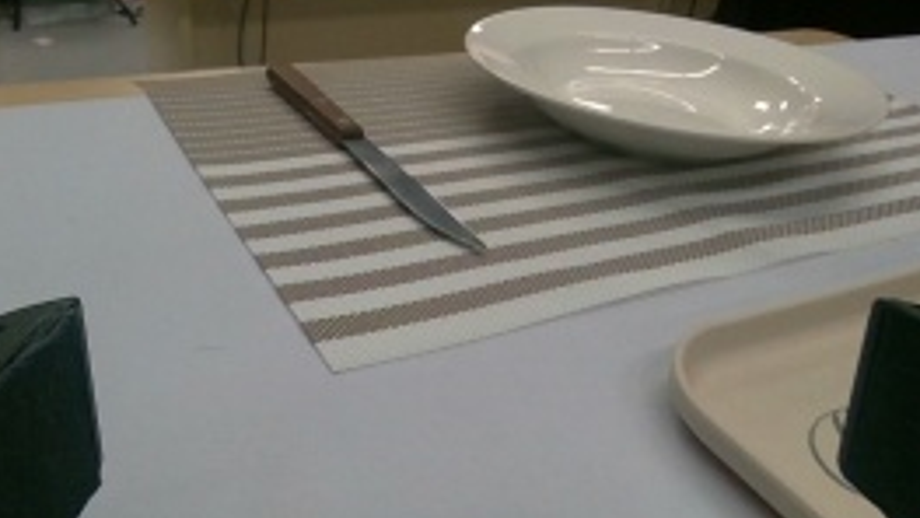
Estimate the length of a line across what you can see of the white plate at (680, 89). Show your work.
Actual size ≈ 19.2 cm
Opposite edges: (477, 62), (883, 113)
Size in the image = √((883 - 477)² + (113 - 62)²) = 409 px
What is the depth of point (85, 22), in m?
2.910
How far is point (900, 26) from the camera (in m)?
1.153
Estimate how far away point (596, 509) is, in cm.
18.6
